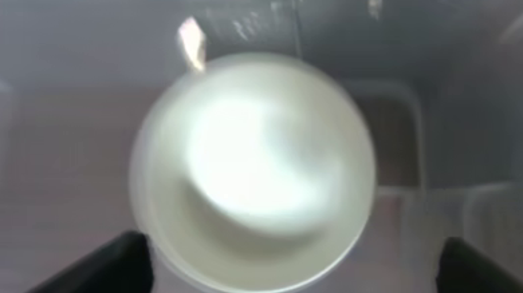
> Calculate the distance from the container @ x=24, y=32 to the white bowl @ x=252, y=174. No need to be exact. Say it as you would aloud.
Fourteen centimetres.
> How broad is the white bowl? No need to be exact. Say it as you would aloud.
Twelve centimetres.
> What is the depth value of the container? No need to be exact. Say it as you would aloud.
Twenty-three centimetres.
